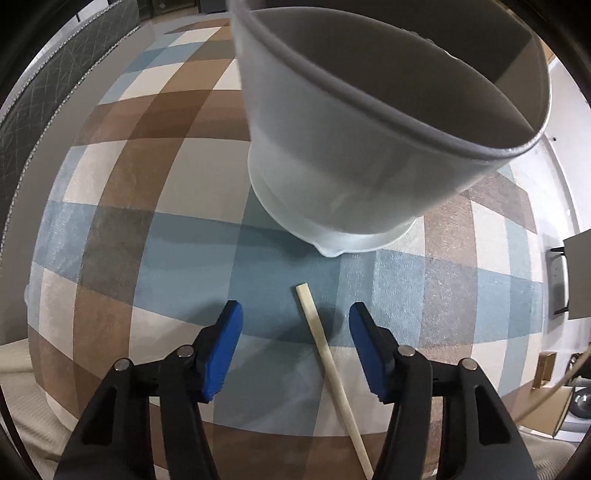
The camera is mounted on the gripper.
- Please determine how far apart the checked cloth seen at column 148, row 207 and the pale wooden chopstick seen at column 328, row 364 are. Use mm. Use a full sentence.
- Between the checked cloth seen at column 148, row 207 and the pale wooden chopstick seen at column 328, row 364, the distance is 153 mm.
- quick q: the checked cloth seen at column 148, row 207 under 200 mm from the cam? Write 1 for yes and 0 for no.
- 1
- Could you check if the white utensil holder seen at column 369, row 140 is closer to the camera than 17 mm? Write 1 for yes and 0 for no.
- 0
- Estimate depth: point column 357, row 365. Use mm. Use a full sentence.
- The z-distance from the camera to point column 357, row 365 is 120 mm.
